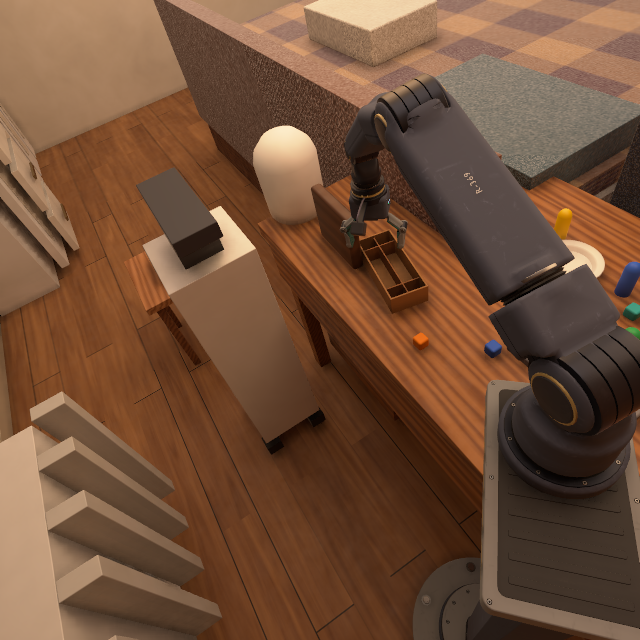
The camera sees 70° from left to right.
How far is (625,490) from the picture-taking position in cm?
47.7

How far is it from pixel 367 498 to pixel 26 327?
1.968 m

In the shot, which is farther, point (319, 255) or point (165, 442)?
point (165, 442)

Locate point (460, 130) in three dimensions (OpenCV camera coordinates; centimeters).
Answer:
(14.2, -19.2, 45.8)

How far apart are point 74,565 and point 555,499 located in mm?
876

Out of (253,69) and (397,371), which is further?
(253,69)

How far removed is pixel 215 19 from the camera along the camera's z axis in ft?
6.261

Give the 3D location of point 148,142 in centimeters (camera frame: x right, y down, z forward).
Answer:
(-130.4, -134.9, 343.8)

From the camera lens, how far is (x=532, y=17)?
2.018 metres

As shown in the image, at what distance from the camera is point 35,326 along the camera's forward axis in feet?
7.685

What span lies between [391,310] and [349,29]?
159.8 centimetres

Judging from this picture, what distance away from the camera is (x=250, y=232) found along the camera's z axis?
2.502m

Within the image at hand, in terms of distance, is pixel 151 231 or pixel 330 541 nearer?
pixel 330 541

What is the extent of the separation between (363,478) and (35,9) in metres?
3.819

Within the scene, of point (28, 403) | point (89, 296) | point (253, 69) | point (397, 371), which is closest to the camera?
point (397, 371)

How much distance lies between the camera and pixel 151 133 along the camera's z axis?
11.573 ft

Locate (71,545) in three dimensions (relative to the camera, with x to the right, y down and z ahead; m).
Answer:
(-0.498, 0.452, 0.907)

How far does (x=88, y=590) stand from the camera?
2.608ft

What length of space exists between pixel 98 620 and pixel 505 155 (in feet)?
4.736

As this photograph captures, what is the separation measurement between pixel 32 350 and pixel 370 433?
1.731 m

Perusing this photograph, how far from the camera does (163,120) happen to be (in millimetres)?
3637

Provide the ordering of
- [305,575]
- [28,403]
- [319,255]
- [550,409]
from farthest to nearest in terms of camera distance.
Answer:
[28,403], [305,575], [319,255], [550,409]

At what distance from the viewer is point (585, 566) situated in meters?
0.442
